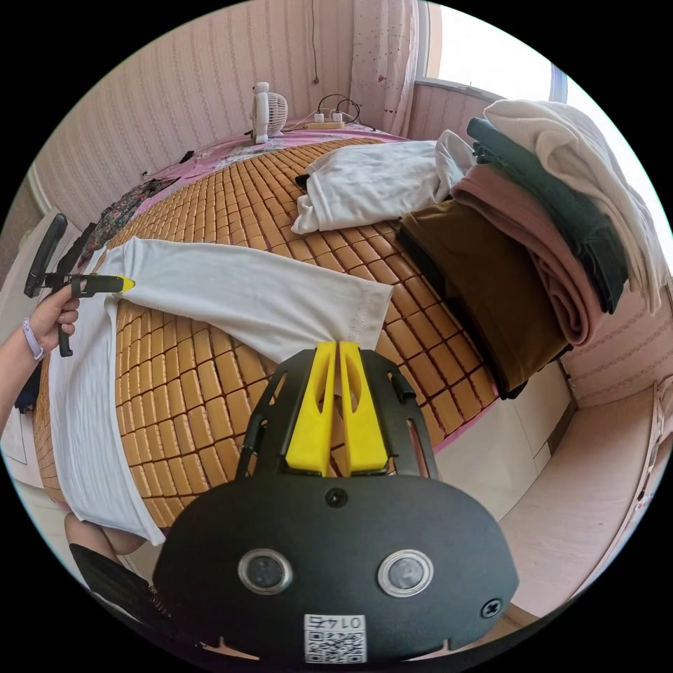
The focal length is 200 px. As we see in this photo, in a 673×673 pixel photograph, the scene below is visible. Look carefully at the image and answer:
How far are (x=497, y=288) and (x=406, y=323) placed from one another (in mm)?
92

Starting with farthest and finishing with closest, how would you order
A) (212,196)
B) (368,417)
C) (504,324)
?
(212,196) → (504,324) → (368,417)

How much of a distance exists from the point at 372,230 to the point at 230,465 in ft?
0.98

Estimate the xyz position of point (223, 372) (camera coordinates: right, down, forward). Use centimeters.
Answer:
(-10.3, 2.8, 16.5)

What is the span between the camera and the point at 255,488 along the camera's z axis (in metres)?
0.04

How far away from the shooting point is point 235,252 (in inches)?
8.36

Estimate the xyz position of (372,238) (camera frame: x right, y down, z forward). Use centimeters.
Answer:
(4.7, -12.8, 22.1)

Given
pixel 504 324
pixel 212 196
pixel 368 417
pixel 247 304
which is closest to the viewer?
pixel 368 417

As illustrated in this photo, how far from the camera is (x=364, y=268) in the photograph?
20.3cm

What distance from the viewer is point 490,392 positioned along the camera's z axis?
5.73 inches

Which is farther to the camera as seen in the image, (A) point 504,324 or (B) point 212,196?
(B) point 212,196

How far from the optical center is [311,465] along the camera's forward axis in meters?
0.06

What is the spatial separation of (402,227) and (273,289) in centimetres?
16.2

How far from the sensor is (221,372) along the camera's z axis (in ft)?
0.54

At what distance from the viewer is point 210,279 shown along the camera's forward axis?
8.00 inches

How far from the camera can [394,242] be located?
21.6 centimetres

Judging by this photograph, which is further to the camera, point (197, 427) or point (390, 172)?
point (390, 172)

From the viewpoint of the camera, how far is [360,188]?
0.21 metres

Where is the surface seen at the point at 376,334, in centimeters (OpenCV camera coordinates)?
(3.7, -0.7, 17.0)

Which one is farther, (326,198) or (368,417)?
(326,198)

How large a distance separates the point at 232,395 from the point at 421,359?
17.0cm

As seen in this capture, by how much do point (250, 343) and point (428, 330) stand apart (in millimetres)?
166
